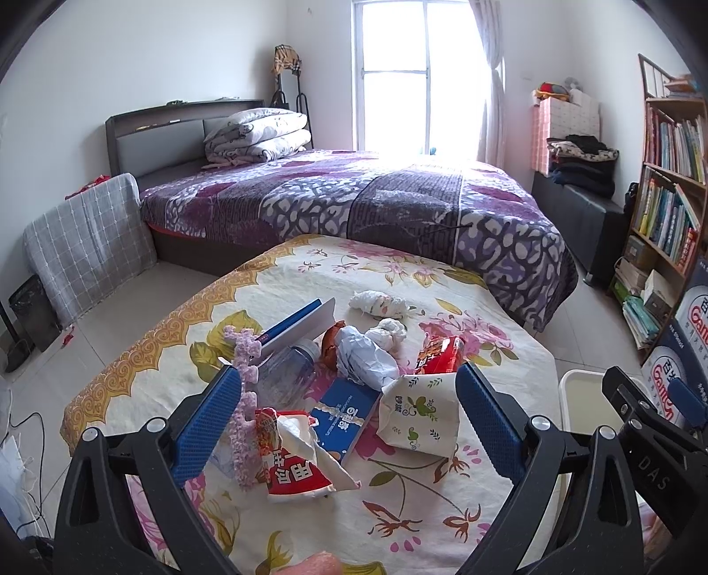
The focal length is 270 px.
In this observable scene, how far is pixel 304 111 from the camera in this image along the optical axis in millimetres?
2408

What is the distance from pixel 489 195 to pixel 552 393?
0.64m

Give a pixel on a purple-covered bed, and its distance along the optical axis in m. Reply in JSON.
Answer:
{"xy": [354, 199], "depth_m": 0.666}

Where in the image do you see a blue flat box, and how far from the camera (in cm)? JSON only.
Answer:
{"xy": [348, 418], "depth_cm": 25.5}

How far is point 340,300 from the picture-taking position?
0.45 metres

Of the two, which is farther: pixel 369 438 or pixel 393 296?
pixel 393 296

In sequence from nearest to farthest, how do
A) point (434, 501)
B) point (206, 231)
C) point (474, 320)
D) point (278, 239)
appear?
point (434, 501) < point (474, 320) < point (278, 239) < point (206, 231)

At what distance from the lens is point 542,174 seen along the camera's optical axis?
164.8 cm

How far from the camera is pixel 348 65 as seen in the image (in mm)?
2023

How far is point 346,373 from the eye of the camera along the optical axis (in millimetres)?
299

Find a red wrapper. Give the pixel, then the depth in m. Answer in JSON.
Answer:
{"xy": [443, 354], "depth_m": 0.284}

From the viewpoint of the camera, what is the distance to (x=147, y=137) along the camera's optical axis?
45.78 inches

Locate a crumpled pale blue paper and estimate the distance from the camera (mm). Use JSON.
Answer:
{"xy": [365, 356], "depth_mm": 289}

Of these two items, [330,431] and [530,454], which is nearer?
[530,454]

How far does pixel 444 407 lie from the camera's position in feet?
0.74

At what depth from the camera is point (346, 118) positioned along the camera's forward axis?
2.37 metres

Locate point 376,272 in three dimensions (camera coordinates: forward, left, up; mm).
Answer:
(509, -52, 39)

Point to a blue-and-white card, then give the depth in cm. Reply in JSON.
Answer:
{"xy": [299, 325], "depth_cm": 31.2}

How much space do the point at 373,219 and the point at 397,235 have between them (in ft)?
0.23

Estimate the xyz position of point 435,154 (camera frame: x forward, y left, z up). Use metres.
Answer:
(2.355, -0.855, 1.371)

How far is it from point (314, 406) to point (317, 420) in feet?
0.08

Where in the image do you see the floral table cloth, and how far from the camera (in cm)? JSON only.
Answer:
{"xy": [443, 500], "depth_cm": 18.8}

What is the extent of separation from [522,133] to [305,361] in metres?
2.64
